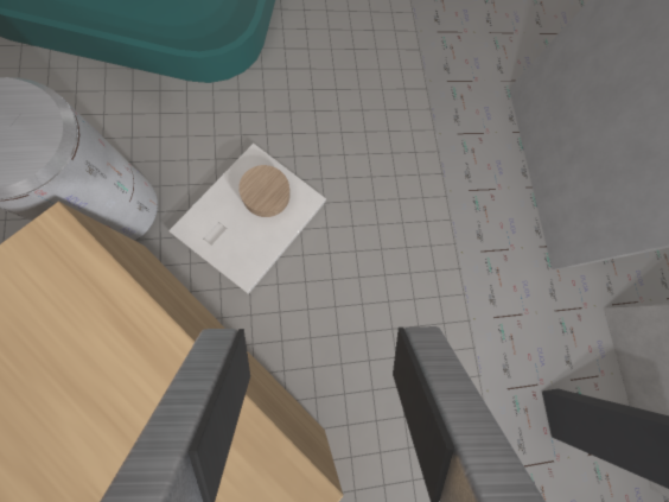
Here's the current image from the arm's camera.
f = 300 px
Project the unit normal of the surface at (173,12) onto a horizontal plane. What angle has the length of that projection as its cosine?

About 90°

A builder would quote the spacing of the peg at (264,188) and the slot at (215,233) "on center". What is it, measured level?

About 2.3 in

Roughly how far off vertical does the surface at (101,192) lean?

About 0°

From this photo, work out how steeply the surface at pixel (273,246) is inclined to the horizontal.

About 0°

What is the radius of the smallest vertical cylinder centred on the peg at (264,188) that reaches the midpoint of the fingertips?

About 5.2 in

